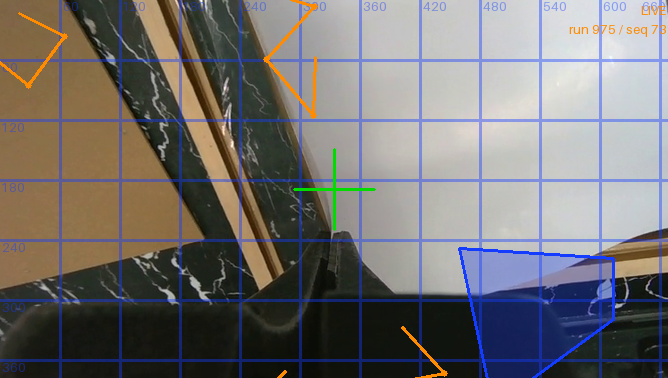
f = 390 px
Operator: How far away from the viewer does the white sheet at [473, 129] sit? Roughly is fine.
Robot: 25cm
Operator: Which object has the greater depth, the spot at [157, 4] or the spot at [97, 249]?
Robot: the spot at [97, 249]
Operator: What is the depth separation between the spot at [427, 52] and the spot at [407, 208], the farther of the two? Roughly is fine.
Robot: 5cm
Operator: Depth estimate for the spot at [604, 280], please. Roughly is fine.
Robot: 29cm
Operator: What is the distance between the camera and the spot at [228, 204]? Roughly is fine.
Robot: 28cm
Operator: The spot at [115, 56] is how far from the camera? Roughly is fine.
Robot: 27cm
